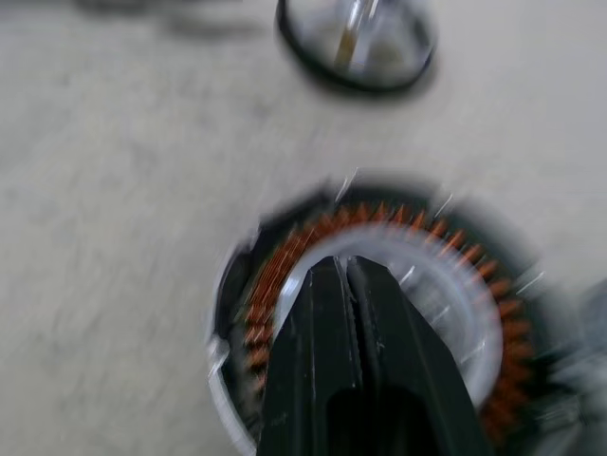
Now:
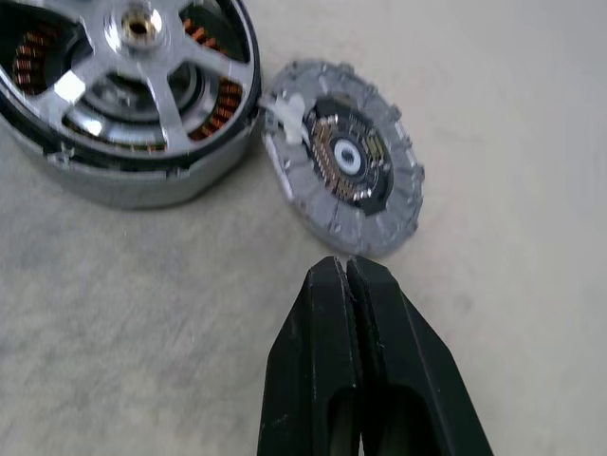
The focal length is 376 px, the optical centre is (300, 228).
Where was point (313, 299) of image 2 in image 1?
on the gripper
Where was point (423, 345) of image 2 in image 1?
on the gripper
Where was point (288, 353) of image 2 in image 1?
on the gripper
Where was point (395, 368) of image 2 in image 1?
on the gripper
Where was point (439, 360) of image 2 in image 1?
on the gripper
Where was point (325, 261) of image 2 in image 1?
on the gripper
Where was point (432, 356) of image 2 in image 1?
on the gripper
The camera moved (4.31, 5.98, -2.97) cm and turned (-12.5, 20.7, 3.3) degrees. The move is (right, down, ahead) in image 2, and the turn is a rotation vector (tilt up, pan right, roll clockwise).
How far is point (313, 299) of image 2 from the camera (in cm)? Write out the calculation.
Same point in image 1: it moves with the camera, so can't triangulate
Depth: about 7.1 cm
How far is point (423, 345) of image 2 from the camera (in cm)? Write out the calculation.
Same point in image 1: it moves with the camera, so can't triangulate
Depth: about 6.5 cm
